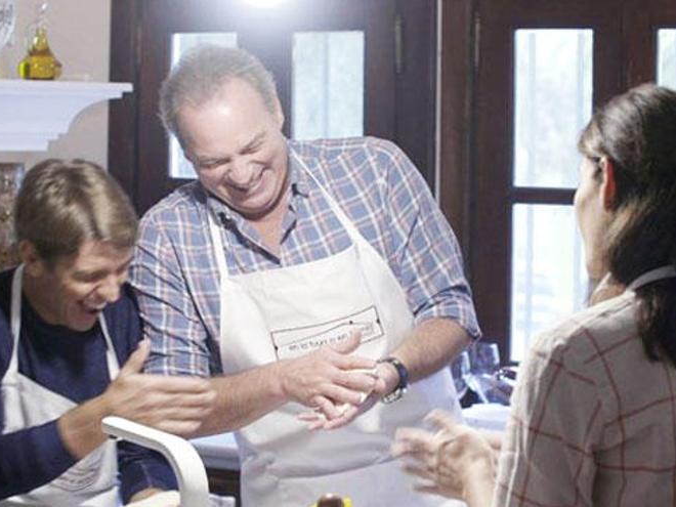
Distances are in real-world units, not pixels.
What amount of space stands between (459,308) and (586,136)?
908 millimetres

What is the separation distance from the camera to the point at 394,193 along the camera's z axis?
3026 mm

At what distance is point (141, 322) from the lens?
2863 mm

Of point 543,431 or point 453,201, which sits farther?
point 453,201

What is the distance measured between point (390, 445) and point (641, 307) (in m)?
1.02

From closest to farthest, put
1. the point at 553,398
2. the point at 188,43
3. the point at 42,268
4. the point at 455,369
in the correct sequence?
the point at 553,398, the point at 42,268, the point at 455,369, the point at 188,43

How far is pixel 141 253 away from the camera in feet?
9.51

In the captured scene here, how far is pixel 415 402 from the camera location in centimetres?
299

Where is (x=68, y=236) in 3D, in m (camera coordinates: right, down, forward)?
(-0.43, -0.03, 2.64)

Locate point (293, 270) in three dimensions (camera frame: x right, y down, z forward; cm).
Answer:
(-8, 3, 294)

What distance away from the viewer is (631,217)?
2035 millimetres

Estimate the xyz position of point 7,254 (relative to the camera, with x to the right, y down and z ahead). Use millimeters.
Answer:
(-862, 3, 4349)

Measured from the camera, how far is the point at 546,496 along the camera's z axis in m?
2.01

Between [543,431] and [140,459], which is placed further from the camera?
[140,459]

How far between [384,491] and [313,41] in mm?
1867

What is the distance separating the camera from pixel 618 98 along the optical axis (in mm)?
2117

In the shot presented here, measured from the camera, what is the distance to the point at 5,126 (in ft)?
13.6

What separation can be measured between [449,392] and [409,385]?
181 mm

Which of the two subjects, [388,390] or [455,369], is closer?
[388,390]

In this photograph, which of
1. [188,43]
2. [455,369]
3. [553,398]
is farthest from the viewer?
[188,43]

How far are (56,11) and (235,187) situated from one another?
1.92 m

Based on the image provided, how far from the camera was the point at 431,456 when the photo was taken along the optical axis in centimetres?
241

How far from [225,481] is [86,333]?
1.08 m
